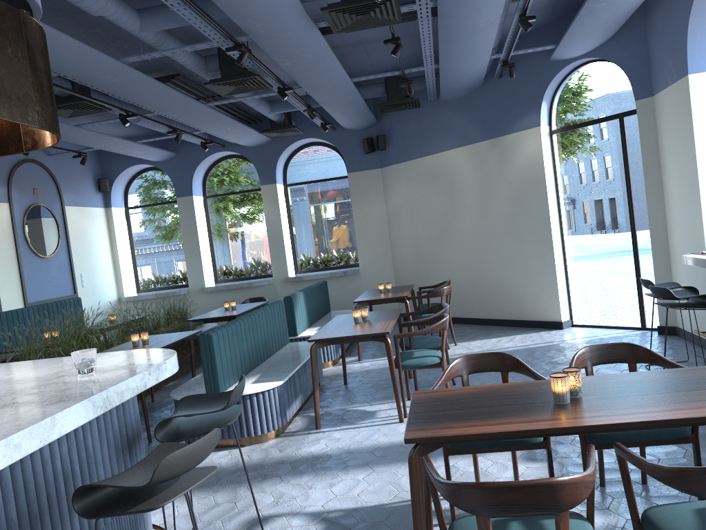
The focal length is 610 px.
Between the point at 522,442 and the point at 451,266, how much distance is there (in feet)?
21.6

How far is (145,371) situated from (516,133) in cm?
680

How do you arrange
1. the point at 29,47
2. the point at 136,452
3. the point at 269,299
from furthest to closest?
the point at 269,299
the point at 136,452
the point at 29,47

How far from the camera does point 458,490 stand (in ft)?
6.20

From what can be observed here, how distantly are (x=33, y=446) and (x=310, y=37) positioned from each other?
180 inches

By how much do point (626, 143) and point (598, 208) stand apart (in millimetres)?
856

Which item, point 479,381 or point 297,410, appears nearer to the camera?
point 297,410

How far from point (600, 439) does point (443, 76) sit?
5.79 metres

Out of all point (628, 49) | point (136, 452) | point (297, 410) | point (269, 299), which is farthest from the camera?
point (269, 299)

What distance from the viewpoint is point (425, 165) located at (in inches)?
384

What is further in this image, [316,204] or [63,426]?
[316,204]

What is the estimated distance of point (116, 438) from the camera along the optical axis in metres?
2.79

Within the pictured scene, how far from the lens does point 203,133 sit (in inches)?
422

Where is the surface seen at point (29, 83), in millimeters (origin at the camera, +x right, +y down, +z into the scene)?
(-1382, -773, 2610)

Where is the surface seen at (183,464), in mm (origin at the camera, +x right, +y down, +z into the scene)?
(-556, 655, 2008)

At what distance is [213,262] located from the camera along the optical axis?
11699mm

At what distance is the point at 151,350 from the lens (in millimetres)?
3237

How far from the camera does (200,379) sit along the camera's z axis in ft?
18.2

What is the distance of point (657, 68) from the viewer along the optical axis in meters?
6.54

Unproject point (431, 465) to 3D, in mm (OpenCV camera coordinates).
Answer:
(281, 718, 2192)

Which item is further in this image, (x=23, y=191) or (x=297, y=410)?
(x=23, y=191)

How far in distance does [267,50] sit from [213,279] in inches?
257

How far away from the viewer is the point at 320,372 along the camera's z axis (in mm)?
6551
